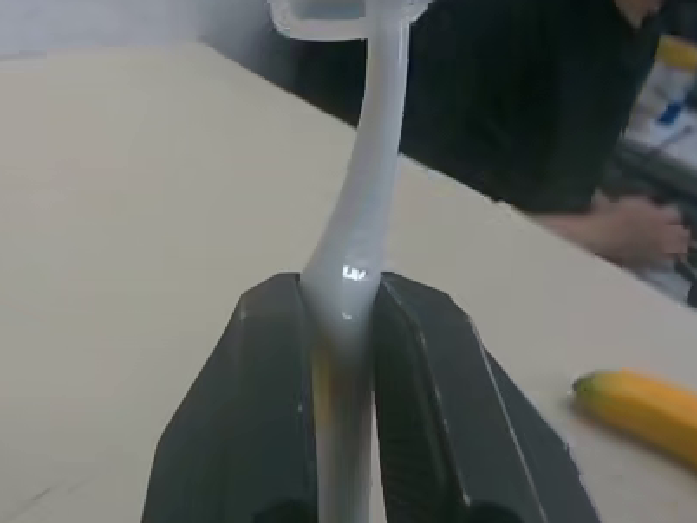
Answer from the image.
Given the point at (325, 253) and the point at (290, 342), return the one closer to the camera.
Answer:
The point at (290, 342).
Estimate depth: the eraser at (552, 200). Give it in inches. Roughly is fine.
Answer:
I don't see any eraser in this image.
Please verify whether the lens is less than 2 inches from the point at (274, 284).
Answer:
Nope.
